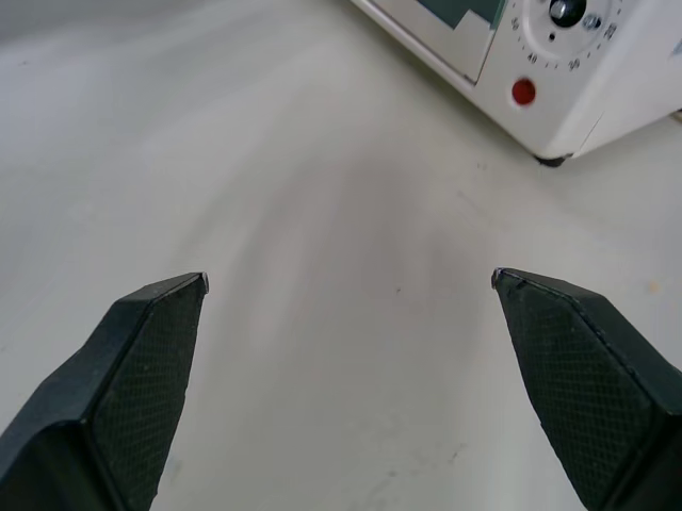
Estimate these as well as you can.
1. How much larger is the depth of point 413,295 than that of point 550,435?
94 mm
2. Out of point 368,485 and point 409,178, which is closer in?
Point 368,485
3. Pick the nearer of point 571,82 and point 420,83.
Point 571,82
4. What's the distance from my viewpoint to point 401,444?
132 mm
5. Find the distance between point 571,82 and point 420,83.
107 mm
